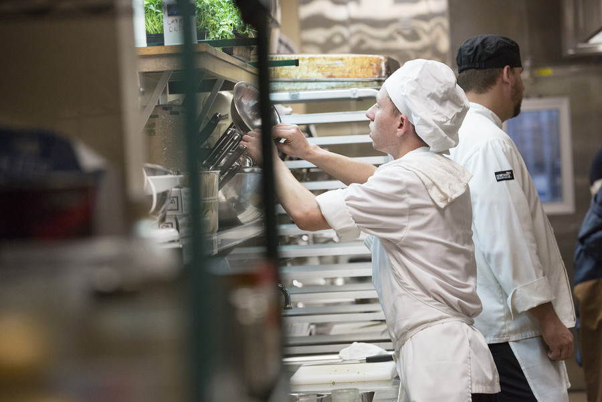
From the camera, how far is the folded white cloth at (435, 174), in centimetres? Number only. 273.6
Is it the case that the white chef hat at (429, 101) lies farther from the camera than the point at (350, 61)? nope
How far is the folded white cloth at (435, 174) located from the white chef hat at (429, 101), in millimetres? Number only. 215
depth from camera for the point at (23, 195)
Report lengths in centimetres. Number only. 154.3
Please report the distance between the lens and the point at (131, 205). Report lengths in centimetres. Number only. 158.1
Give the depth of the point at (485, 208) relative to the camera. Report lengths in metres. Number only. 3.161
